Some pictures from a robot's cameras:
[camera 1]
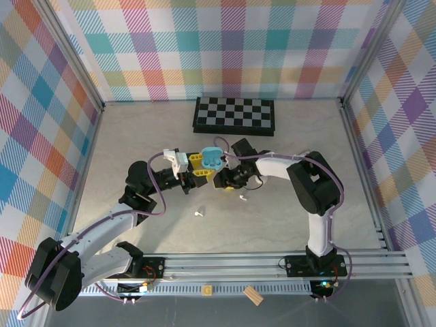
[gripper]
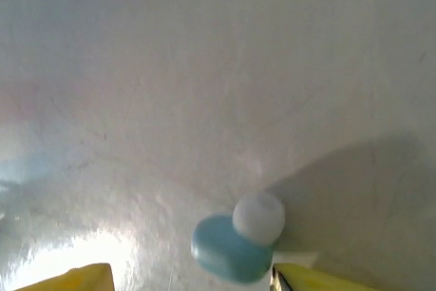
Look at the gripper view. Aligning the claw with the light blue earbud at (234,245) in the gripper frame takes 1.0 cm to the right and 1.2 cm up.
